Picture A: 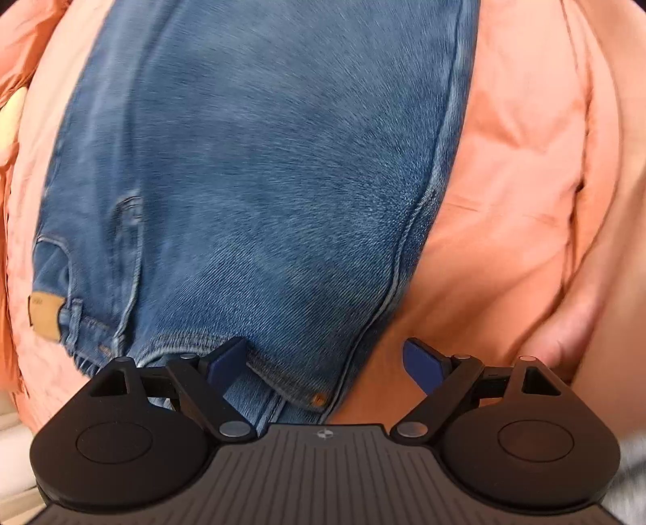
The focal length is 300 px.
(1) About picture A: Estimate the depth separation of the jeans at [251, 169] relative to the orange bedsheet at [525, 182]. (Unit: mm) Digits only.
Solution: 38
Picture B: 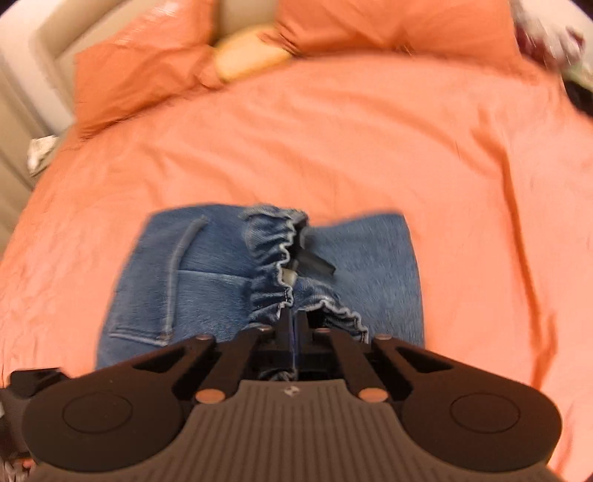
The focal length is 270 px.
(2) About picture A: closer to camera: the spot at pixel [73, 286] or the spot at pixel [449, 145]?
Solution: spot at pixel [449, 145]
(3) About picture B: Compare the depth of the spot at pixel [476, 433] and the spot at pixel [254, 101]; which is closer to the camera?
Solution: spot at pixel [476, 433]
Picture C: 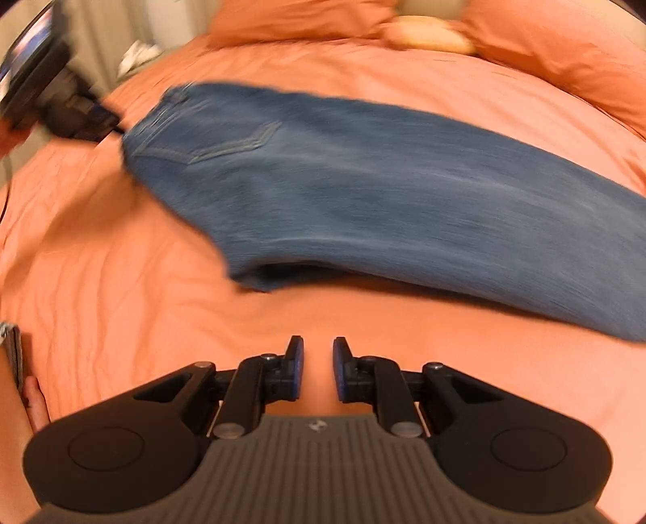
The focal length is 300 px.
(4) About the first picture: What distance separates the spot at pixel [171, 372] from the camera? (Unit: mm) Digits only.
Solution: 82
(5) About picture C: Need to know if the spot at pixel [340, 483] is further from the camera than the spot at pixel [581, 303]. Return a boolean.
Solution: False
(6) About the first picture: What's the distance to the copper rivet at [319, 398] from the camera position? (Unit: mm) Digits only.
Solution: 146
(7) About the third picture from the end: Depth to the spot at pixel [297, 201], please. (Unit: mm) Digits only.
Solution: 146
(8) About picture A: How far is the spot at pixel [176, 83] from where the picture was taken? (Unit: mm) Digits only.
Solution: 162
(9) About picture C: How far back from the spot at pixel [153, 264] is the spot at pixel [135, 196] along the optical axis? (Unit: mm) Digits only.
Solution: 57
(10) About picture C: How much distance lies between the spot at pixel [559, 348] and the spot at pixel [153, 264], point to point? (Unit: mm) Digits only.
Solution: 297
